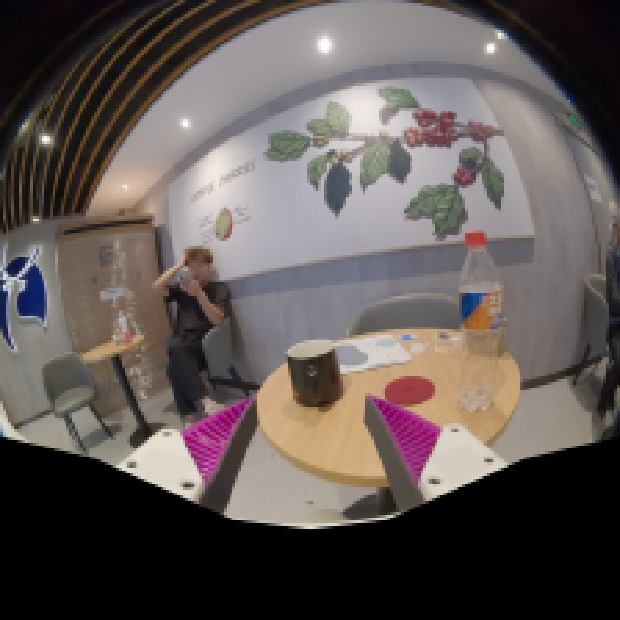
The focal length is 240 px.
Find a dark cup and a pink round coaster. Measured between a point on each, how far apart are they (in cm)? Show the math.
Dark cup: pixel (314, 372), depth ≈ 38.0 cm
Pink round coaster: pixel (411, 391), depth ≈ 37.1 cm
Gap in the image plane ≈ 17.0 cm
Depth gap = 38.0 − 37.1 = 0.9 cm
Straight-line distance = √(gap in the image plane² + depth gap²) = √(17.0² + 0.9²) = 17.0 cm
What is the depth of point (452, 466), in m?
0.064
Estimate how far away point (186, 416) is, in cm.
148.9
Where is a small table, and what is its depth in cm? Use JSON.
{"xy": [117, 352], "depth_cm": 112.5}
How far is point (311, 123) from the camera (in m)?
1.275
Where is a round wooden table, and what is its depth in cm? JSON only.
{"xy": [347, 438], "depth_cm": 29.4}
